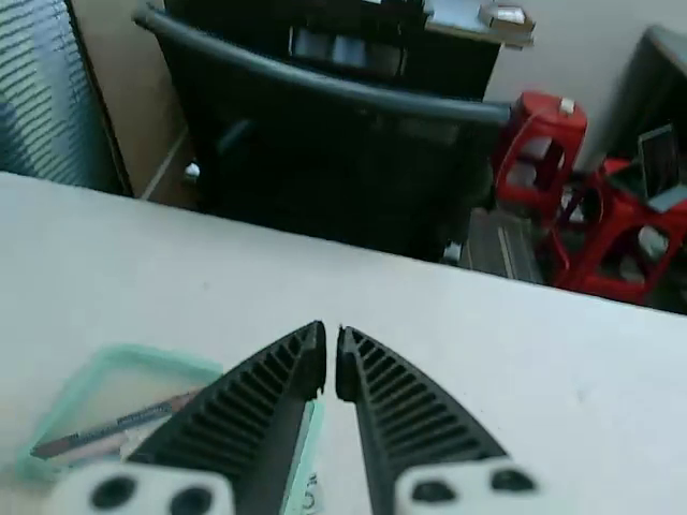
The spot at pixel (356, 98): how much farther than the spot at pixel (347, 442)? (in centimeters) 13.7 cm
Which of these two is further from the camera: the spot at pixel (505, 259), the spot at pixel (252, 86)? the spot at pixel (505, 259)
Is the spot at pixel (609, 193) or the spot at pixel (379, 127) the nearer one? the spot at pixel (379, 127)
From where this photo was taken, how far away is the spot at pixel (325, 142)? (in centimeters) 65.7 cm
